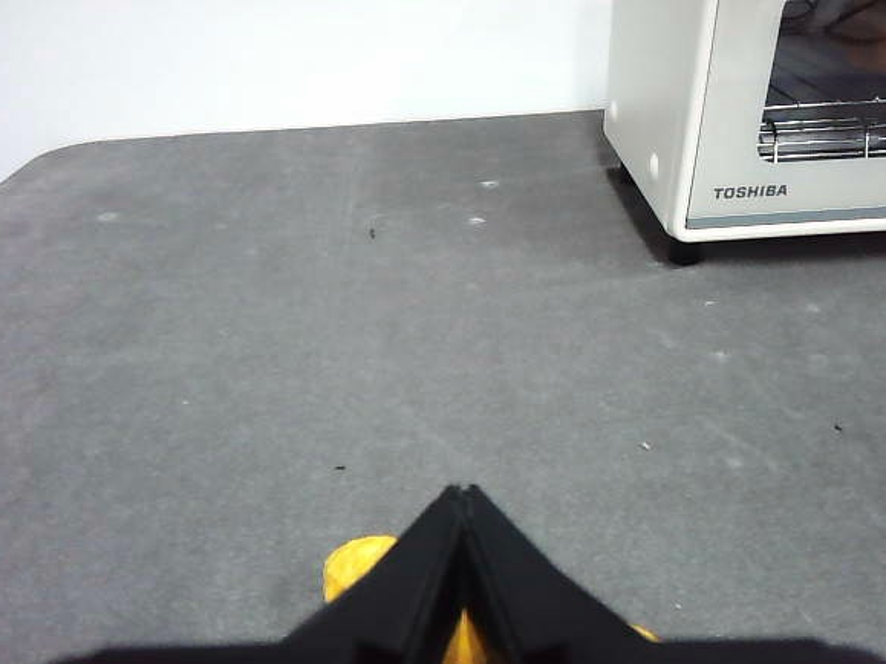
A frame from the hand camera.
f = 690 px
the oven seen at (771, 115) side-to-side offset from the gripper axis: right: 16.1 centimeters
gripper line to the oven seen at (771, 115), vertical (wrist cam): up: 6.7 centimeters
the oven seen at (771, 115) along-axis offset from fingertips: 28.2 centimeters
